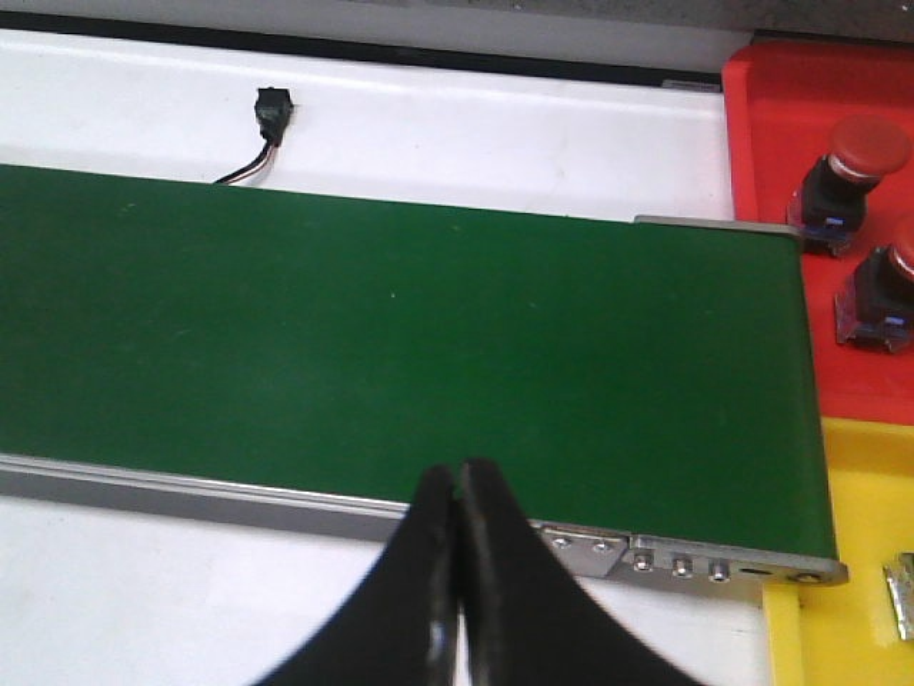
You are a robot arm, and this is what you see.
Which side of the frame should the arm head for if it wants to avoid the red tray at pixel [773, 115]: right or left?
Left
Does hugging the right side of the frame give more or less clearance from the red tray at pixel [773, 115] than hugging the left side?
Less
